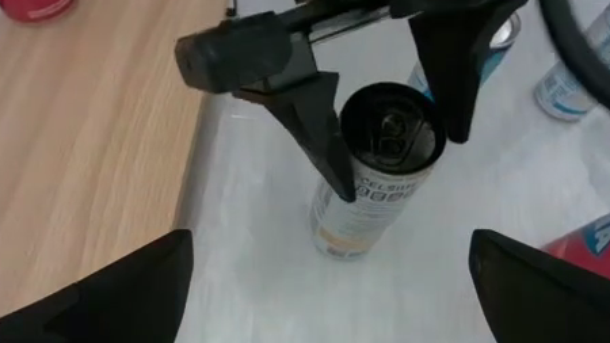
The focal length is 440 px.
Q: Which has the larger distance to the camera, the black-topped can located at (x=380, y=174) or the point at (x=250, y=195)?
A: the point at (x=250, y=195)
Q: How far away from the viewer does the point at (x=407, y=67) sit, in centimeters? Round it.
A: 44 centimeters
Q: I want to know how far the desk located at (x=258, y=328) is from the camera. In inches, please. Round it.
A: 13 inches
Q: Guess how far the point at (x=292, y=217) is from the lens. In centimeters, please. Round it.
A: 36 centimeters
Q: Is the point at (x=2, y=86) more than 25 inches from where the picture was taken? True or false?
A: false
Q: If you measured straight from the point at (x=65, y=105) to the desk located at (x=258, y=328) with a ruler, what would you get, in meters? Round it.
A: 0.23 meters
